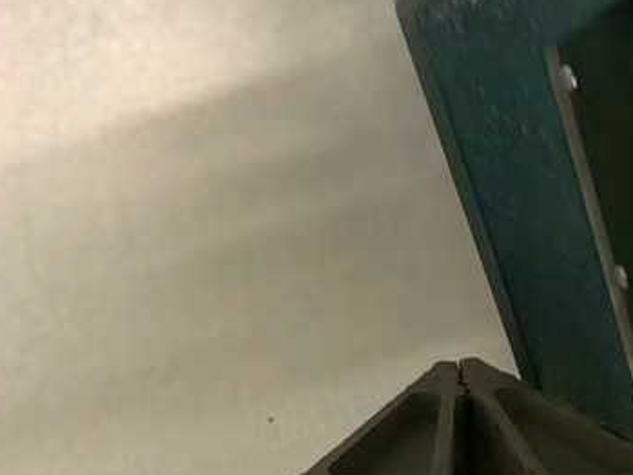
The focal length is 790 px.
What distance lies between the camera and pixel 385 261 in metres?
0.21

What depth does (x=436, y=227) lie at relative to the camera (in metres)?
0.21

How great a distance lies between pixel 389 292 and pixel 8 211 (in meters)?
0.10

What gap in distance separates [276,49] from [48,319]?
0.09m

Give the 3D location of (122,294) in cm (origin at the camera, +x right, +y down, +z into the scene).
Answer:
(-4.9, 1.5, 20.9)

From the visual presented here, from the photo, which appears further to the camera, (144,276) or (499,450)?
(144,276)

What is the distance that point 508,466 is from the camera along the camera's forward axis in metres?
0.10

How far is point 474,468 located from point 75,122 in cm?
12.6

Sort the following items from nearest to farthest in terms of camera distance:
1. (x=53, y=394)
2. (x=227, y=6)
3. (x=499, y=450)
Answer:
(x=499, y=450)
(x=227, y=6)
(x=53, y=394)

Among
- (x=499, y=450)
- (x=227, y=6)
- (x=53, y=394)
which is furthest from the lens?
(x=53, y=394)

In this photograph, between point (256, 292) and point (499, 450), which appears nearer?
point (499, 450)

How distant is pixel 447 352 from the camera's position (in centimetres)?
21.8

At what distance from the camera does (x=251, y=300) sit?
0.691 ft

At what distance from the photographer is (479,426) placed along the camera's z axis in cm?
11.6

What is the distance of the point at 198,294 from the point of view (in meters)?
0.21

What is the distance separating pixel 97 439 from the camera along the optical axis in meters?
0.22

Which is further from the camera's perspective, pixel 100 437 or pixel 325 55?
pixel 100 437

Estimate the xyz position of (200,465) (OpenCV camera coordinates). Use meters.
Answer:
(-0.032, 0.065, 0.226)

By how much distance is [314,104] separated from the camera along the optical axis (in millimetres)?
194

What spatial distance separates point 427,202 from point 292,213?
35 mm

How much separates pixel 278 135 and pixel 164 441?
9.2cm

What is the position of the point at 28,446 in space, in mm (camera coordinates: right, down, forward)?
(-77, 57, 222)

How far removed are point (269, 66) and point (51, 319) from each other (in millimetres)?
86
